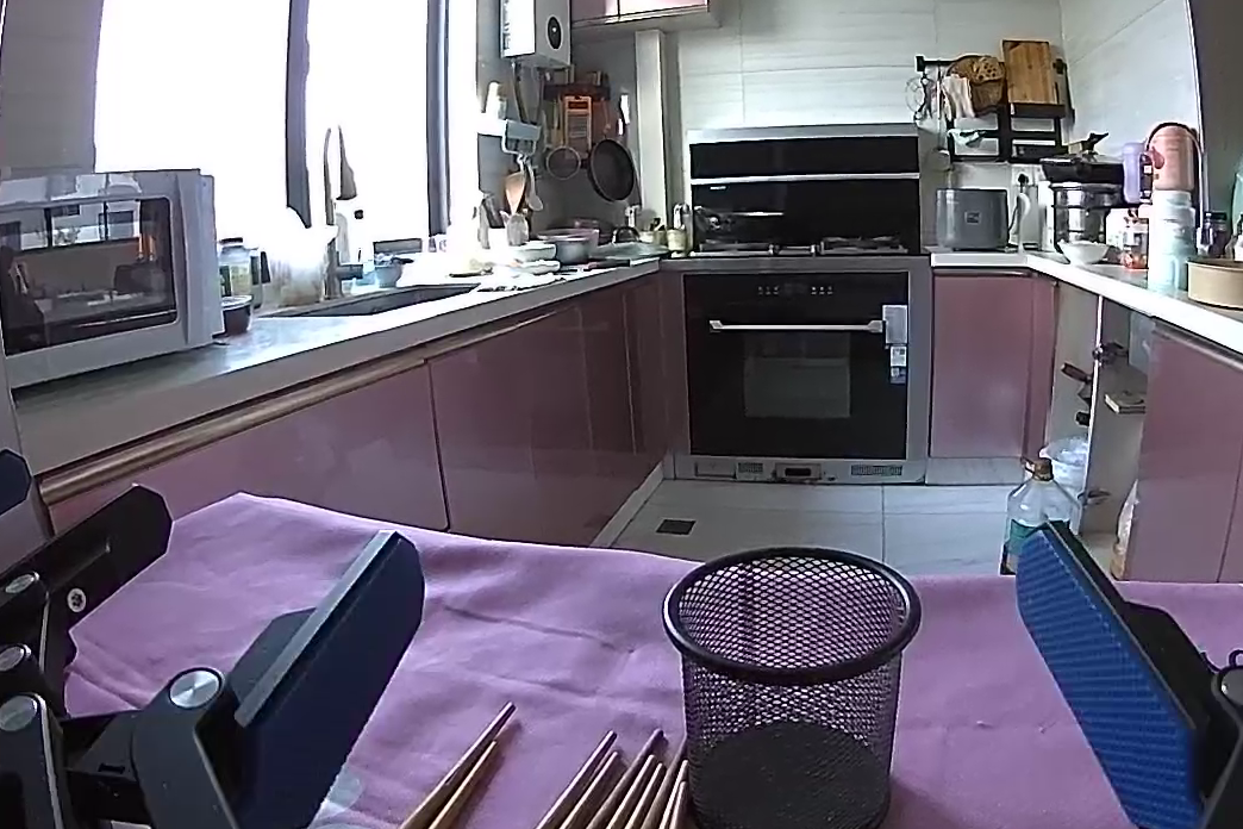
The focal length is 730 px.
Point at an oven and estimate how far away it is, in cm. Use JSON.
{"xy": [806, 361], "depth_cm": 235.1}
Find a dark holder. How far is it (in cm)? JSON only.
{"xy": [793, 641], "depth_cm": 25.3}
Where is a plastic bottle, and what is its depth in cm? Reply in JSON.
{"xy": [1038, 500], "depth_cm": 159.8}
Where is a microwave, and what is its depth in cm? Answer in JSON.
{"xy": [105, 265], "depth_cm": 64.1}
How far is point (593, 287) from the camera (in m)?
1.781
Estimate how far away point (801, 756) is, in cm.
20.2
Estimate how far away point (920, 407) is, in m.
2.289
